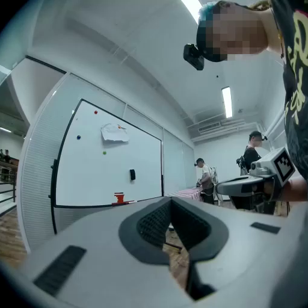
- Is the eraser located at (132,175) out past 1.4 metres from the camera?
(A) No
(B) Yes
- (A) No
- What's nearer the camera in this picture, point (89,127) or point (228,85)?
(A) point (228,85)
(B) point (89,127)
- (B) point (89,127)
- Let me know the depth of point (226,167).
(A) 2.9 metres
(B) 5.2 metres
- (A) 2.9 metres
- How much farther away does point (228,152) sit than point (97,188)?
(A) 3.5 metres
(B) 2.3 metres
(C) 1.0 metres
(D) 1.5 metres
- (B) 2.3 metres
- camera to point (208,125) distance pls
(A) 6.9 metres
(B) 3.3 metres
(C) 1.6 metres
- (B) 3.3 metres
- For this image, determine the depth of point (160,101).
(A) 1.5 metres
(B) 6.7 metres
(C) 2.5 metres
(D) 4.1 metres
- (C) 2.5 metres
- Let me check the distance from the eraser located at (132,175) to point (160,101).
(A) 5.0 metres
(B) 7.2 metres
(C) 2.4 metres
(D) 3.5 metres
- (C) 2.4 metres
